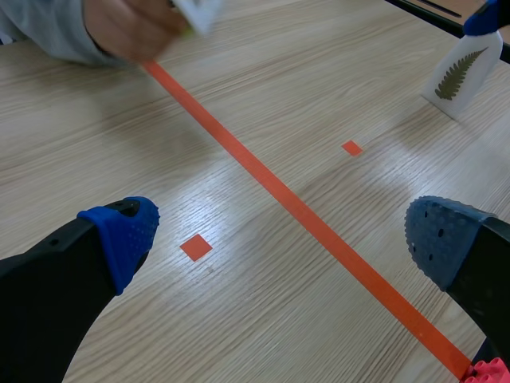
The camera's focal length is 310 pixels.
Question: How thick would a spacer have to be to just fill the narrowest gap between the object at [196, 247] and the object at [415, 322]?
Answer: 82 millimetres

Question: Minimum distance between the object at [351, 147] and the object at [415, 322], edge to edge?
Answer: 97 millimetres

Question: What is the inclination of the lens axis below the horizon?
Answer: 52°

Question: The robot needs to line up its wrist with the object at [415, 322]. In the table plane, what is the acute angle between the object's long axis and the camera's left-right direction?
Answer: 50°

